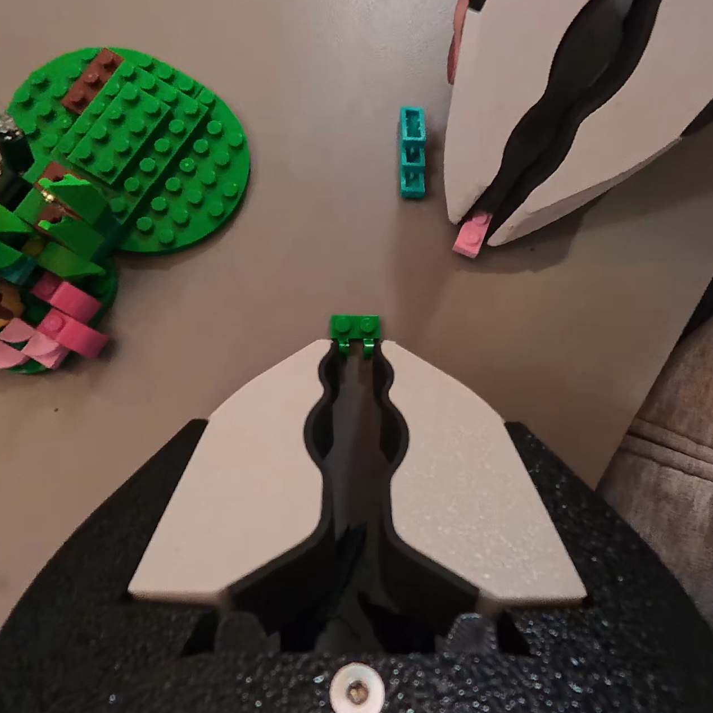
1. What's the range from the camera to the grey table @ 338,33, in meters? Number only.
0.171
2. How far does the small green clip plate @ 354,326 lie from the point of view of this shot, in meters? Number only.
0.145
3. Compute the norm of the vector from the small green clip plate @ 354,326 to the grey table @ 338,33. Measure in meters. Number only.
0.111
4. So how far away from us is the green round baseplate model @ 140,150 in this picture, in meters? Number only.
0.145
